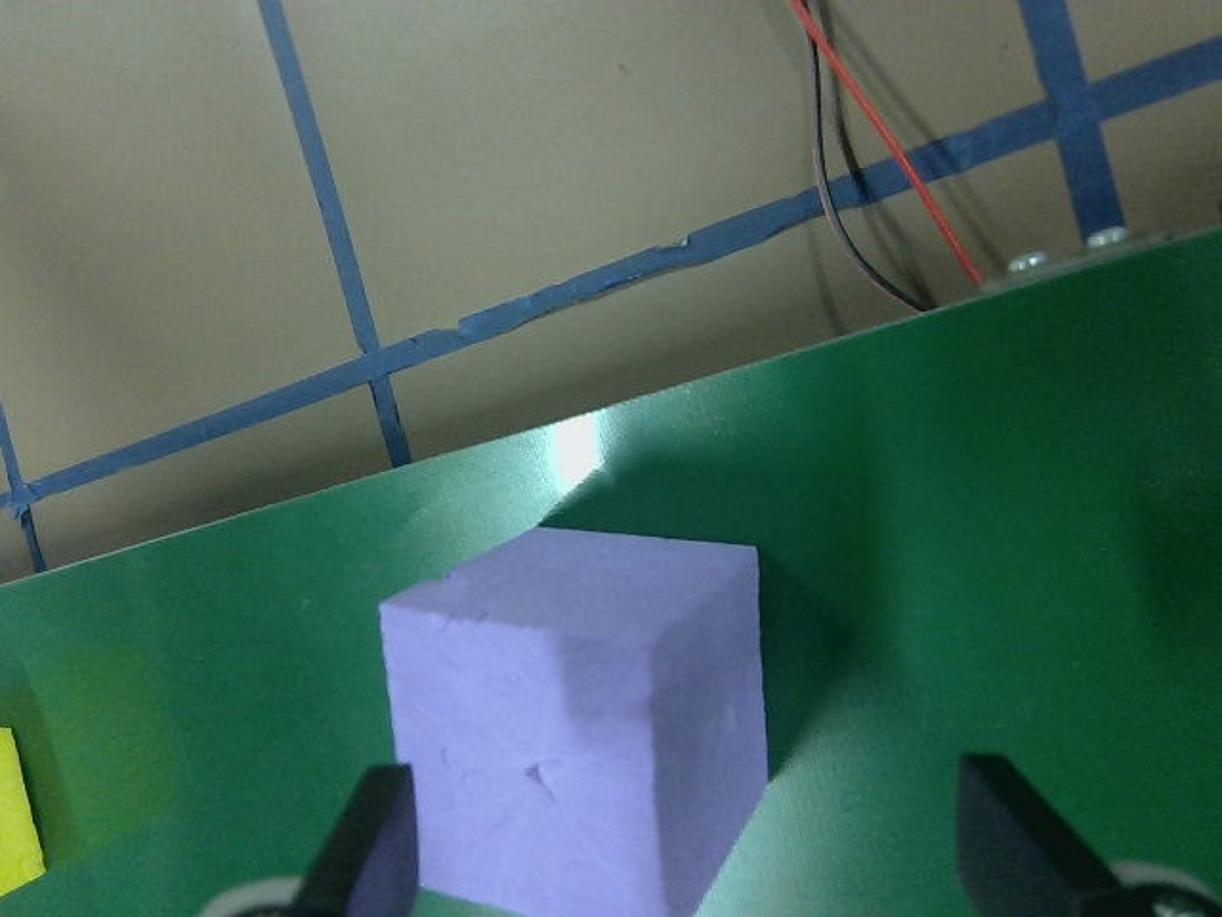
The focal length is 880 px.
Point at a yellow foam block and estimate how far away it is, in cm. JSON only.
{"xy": [23, 868], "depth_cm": 34.4}
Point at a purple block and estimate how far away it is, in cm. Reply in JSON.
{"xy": [575, 679], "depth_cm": 16.4}
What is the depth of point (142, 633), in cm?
30.4
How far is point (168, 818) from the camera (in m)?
0.31
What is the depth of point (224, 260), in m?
0.35
